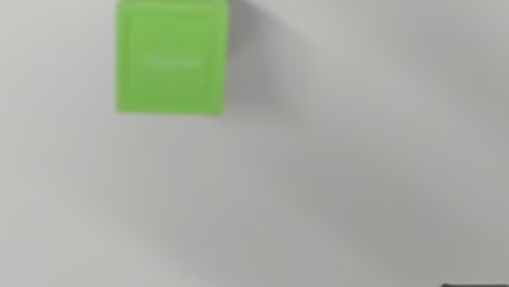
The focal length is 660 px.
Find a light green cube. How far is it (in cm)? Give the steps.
Location: (171, 25)
Edge pixels: (118, 48), (227, 50)
Size in the image = √((227 − 118)² + (50 − 48)²) = 109 px
Actual size ≈ 5.3 cm
Depth = focal length × actual size ÷ size in the image = 660 × 5.3 ÷ 109 = 32.1 cm
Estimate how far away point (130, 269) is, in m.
0.47
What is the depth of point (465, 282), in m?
0.47
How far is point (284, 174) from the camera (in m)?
0.45
